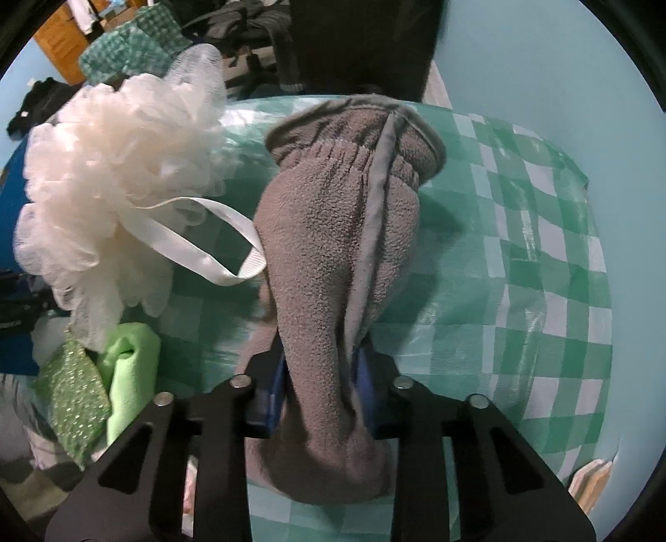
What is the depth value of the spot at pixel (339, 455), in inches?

About 3.2 inches.

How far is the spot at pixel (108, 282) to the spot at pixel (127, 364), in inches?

About 1.7 inches.

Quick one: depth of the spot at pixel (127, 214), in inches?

About 3.5 inches.

